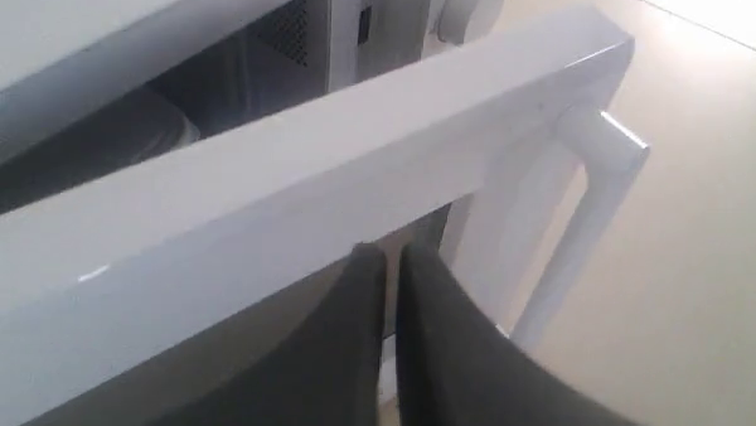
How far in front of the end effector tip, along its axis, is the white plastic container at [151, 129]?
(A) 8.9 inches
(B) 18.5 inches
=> A
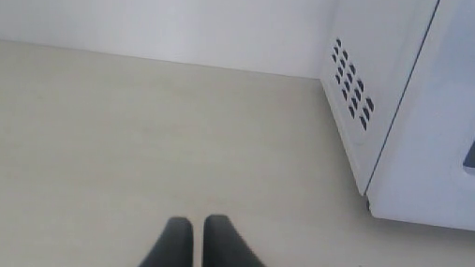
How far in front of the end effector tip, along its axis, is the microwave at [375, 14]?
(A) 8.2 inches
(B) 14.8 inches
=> B
